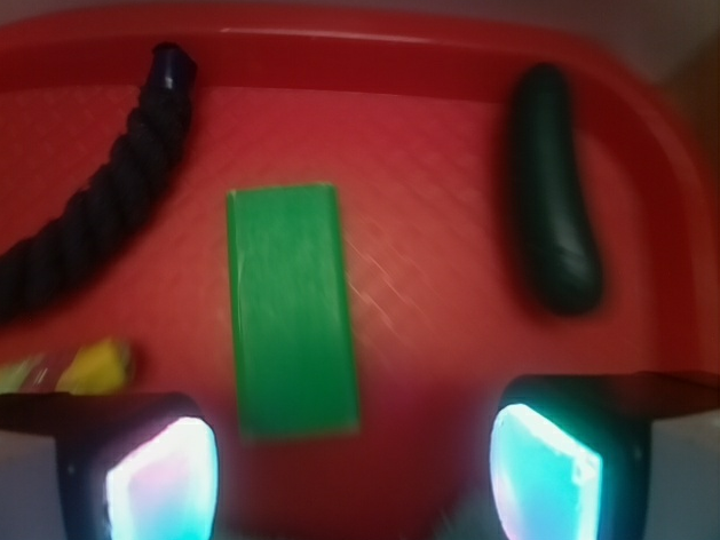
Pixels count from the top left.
the point at (353,286) camera distance - 115 mm
depth to the point at (166,21) - 108 mm
the point at (246,510) range from camera - 101 mm
distance from camera to the point at (435,48) - 120 mm
distance camera to the point at (252,101) - 122 mm
the point at (607,257) z distance from camera - 128 mm
depth of the point at (168,48) - 108 mm
Distance (the point at (353,286), the point at (435,48)) - 81 mm
